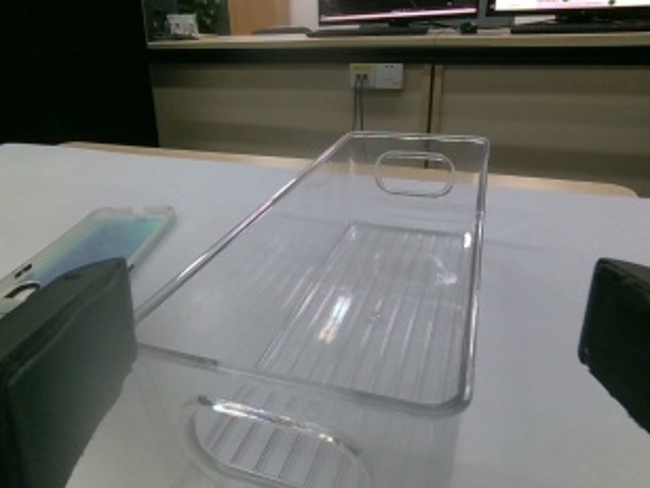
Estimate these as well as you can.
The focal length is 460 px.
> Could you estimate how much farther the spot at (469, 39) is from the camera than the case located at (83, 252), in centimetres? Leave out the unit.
100.0
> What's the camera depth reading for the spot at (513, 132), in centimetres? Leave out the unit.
145.9
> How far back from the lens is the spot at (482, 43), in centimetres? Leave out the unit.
131.3
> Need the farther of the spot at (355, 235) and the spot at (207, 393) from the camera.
spot at (355, 235)
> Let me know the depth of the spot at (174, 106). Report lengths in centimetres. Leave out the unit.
171.3
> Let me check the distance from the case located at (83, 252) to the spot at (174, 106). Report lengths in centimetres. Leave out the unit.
152.6
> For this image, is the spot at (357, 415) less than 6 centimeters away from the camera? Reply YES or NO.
NO
